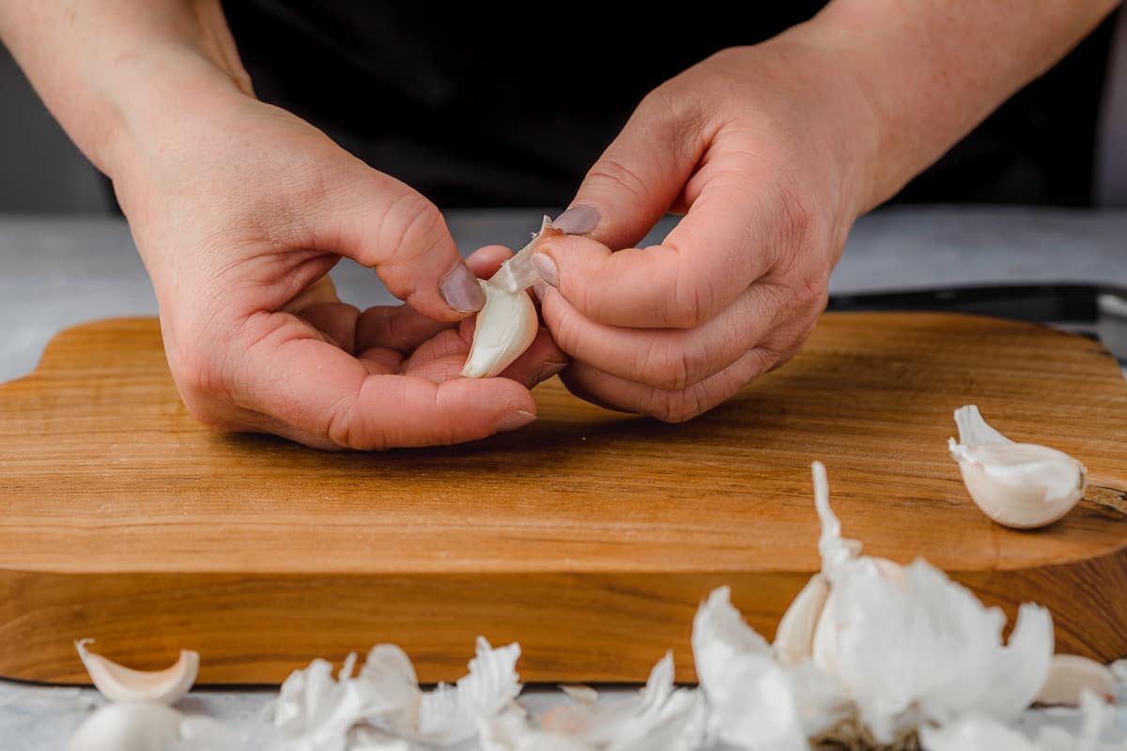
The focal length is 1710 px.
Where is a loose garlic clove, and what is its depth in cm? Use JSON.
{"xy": [507, 314], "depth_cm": 39.5}
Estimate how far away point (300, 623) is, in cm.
35.2
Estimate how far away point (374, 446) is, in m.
0.392
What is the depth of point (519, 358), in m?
0.404
